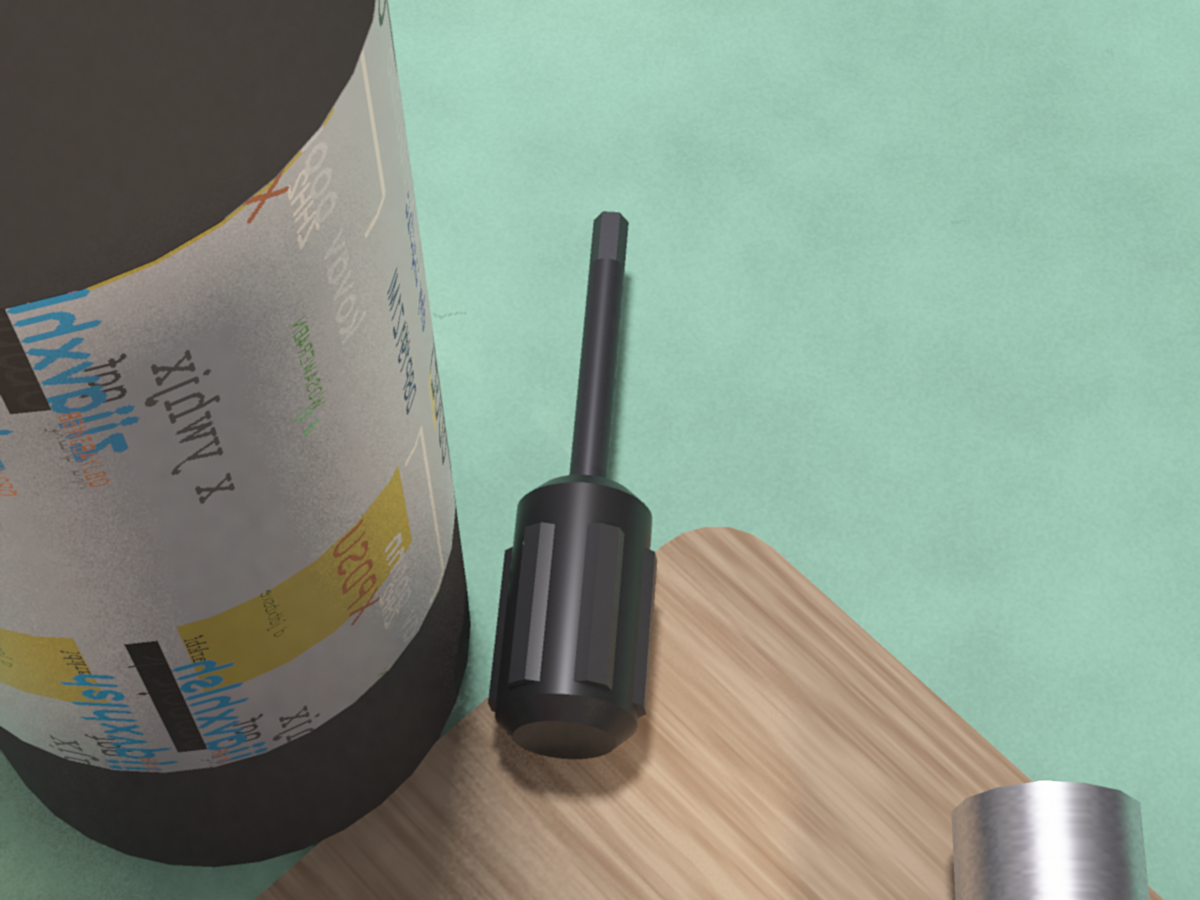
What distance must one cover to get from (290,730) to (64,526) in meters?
0.069

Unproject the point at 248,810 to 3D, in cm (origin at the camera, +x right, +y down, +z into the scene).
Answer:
(-4.9, 5.0, 29.2)

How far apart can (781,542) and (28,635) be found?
0.137 metres

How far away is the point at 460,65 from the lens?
0.385 m

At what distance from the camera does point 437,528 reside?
0.910ft

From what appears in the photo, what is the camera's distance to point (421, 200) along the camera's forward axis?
0.370m

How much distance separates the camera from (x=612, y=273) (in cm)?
34.4

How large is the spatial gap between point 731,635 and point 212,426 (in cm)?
13.8

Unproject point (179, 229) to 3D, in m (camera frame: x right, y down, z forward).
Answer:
(-0.036, -0.019, 0.181)

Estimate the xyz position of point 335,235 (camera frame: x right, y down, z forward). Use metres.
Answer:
(-0.025, -0.021, 0.202)

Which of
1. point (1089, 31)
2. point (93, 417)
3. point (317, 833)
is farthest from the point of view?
point (1089, 31)

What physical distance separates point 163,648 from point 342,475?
0.031 meters

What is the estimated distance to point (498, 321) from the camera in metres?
0.358

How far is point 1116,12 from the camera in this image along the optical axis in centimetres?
39.1

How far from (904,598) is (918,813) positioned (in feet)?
0.118

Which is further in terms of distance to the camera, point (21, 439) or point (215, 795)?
point (215, 795)

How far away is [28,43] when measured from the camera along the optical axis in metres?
0.154

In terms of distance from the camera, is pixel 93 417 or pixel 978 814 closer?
pixel 93 417

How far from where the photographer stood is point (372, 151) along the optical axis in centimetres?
20.4

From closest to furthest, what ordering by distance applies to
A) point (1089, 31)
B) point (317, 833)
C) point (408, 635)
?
point (408, 635) < point (317, 833) < point (1089, 31)

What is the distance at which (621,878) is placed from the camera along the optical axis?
12.16 inches

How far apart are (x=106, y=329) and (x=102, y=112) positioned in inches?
1.10
